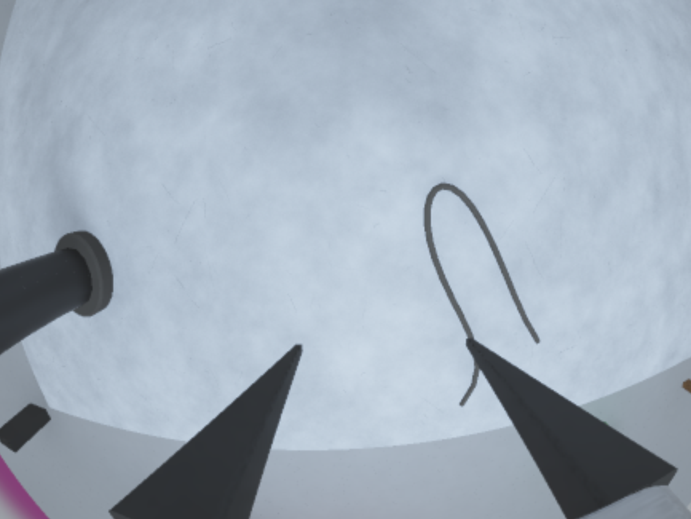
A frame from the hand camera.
**Question:** I want to know how far pixel (461, 59) is from the camera. (in cm)
**Answer:** 21.1 cm

**Question:** How far is pixel (461, 59) located from pixel (655, 170) in cm?
**Answer:** 25.0 cm

**Question:** I want to know how far pixel (356, 217) is from the camera. (in cm)
**Answer:** 24.3 cm

**Question:** Find the real distance, not the image one, between pixel (157, 3) and pixel (48, 93). (in cm)
**Answer:** 17.7 cm

